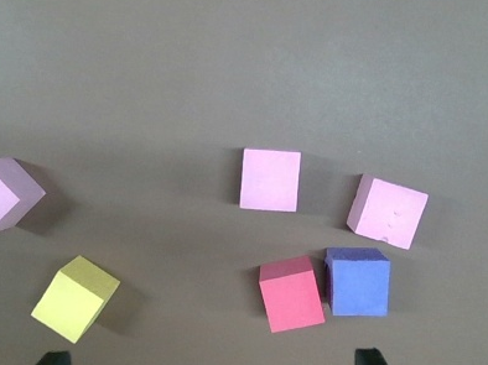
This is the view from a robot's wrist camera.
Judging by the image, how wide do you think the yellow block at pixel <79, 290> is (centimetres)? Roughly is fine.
6 centimetres
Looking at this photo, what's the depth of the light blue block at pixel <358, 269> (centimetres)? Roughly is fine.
51 centimetres
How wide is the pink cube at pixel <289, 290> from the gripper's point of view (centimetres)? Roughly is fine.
6 centimetres
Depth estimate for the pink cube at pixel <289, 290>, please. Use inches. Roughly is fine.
20 inches
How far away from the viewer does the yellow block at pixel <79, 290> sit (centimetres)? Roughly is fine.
52 centimetres
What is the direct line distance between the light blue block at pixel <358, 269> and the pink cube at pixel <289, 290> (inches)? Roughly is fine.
3 inches
